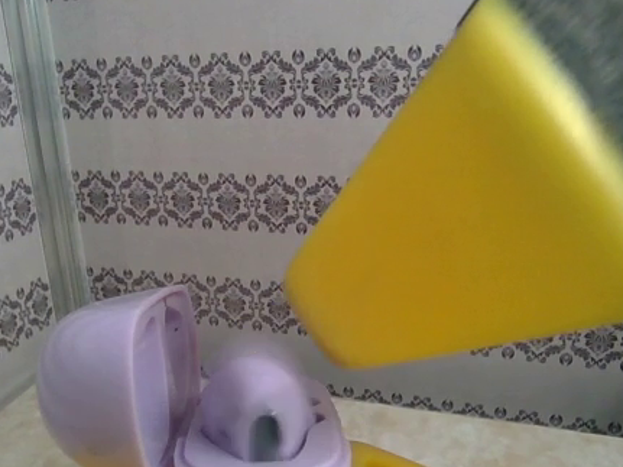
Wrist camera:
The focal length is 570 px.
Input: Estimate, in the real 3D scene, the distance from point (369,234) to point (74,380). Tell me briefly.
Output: Approximately 3.7 centimeters.
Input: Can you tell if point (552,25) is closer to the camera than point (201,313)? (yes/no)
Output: Yes.
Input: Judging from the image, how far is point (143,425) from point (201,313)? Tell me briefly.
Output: It comes to 68.5 centimeters.
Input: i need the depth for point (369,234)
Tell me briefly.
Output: Roughly 6.3 centimeters from the viewpoint.
